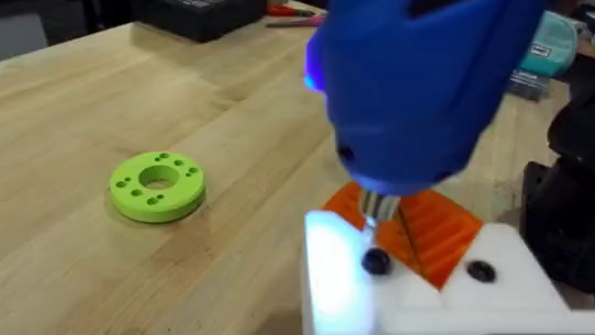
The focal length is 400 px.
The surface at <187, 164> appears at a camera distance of 41 cm.
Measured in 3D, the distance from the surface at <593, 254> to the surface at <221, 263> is 35 cm.
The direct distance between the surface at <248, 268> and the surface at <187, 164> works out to 13 cm.
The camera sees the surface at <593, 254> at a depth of 38 cm.
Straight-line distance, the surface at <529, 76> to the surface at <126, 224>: 71 cm.
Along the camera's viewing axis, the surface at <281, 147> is 49 cm out.
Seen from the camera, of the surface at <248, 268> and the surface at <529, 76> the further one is the surface at <529, 76>.
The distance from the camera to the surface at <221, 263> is 34 cm.
